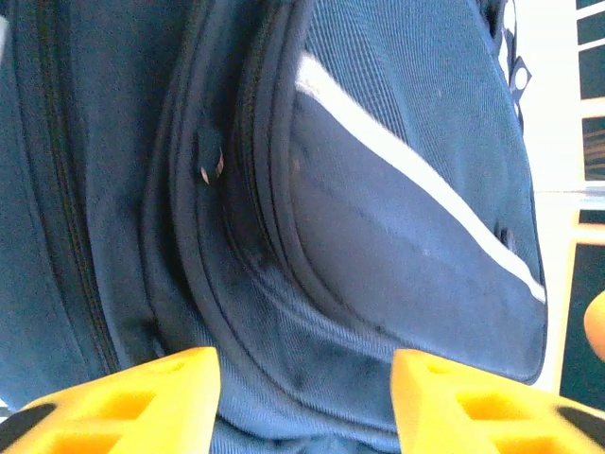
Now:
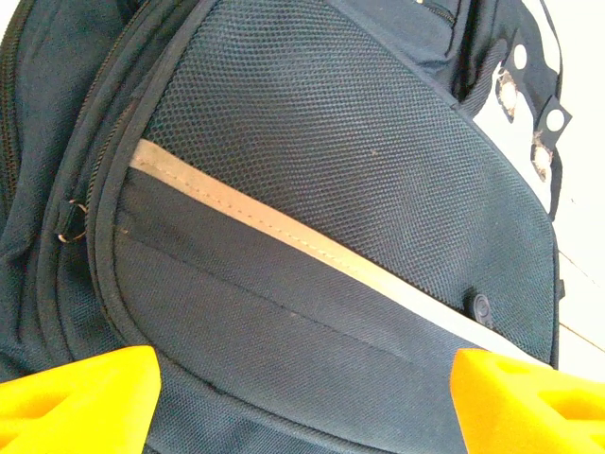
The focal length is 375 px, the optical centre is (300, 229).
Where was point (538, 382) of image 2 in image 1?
on the gripper
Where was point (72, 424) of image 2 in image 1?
on the gripper
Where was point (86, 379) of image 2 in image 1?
on the gripper
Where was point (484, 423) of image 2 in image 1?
on the gripper
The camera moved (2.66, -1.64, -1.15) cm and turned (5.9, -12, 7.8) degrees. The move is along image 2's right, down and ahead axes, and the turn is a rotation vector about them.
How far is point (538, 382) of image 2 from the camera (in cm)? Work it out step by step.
Same point in image 1: it moves with the camera, so can't triangulate
Estimated depth ≈ 7.2 cm
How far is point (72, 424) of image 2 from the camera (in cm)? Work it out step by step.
Same point in image 1: it moves with the camera, so can't triangulate
Estimated depth ≈ 6.1 cm
